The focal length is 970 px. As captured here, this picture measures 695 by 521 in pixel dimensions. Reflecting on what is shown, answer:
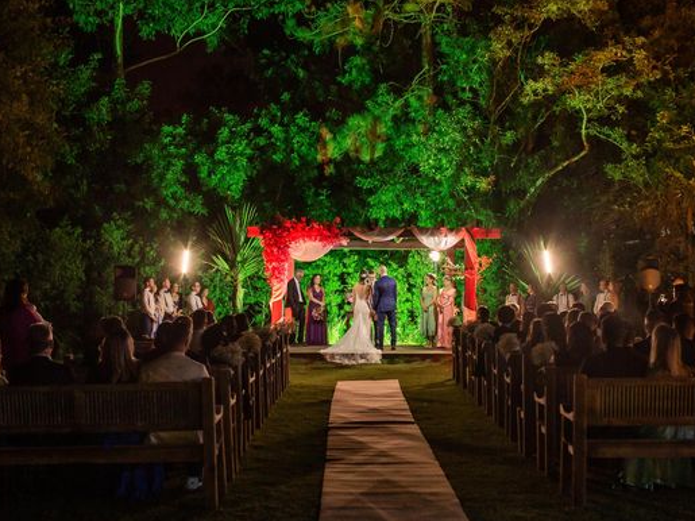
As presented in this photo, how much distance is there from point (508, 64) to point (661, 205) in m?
5.23

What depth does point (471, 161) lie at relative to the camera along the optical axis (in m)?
23.9

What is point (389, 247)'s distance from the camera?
22.5 metres

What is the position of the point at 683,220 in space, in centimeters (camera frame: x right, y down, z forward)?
(799, -95, 2293)

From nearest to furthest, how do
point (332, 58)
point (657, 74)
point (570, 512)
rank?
point (570, 512), point (657, 74), point (332, 58)

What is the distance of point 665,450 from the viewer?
22.9ft

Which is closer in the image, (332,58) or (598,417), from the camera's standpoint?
(598,417)

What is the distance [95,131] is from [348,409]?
14.8 metres

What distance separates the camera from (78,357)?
21.1 meters

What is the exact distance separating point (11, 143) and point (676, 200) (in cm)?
1485

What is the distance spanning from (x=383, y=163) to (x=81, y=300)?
8.40 m

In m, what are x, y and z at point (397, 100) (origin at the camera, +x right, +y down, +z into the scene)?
(1.31, -4.19, 25.53)

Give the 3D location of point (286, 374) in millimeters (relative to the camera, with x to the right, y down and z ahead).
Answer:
(-959, 1803, 15405)

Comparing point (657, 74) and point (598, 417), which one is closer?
point (598, 417)

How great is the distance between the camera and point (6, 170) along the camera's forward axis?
17349 mm

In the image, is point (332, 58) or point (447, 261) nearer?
point (447, 261)

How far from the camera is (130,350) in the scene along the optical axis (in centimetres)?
796

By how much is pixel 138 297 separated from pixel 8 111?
8259 mm

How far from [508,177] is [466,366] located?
1133cm

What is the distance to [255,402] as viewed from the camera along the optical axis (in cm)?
1092

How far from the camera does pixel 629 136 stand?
83.8ft

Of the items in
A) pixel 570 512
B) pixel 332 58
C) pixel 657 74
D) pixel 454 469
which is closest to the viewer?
pixel 570 512

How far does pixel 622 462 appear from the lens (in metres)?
8.00
